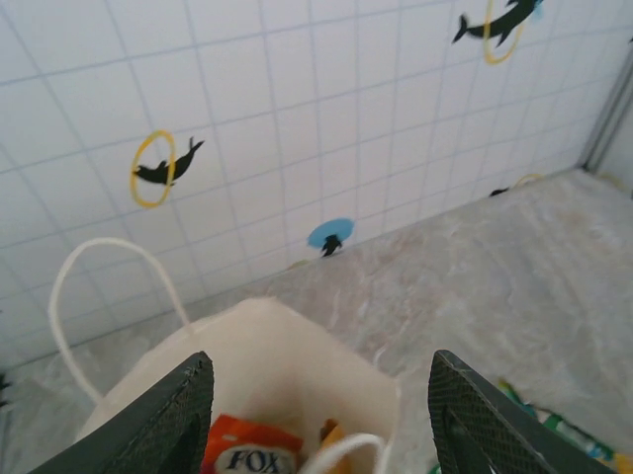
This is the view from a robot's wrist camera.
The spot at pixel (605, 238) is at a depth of 680mm.
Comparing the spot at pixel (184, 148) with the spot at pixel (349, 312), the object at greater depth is the spot at pixel (349, 312).
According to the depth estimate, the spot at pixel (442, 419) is 85mm from the camera.
